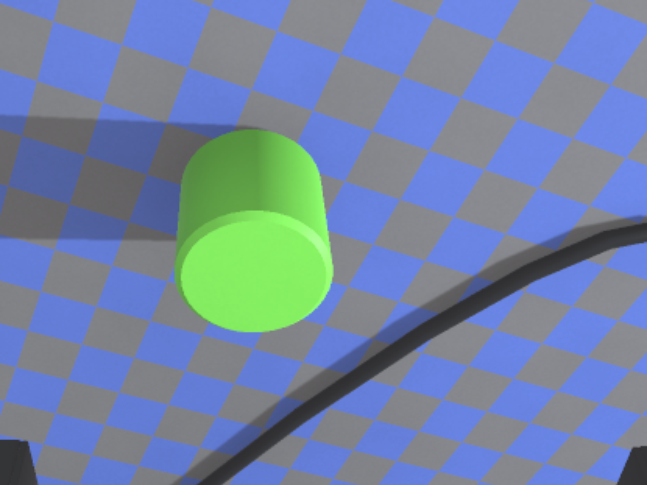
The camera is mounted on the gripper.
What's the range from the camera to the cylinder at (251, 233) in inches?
6.2 inches
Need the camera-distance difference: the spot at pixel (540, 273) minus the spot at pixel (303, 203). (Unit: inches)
1.5 inches
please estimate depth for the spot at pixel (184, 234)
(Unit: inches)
6.4 inches
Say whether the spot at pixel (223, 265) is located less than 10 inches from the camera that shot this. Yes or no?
yes
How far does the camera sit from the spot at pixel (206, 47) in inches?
6.6 inches
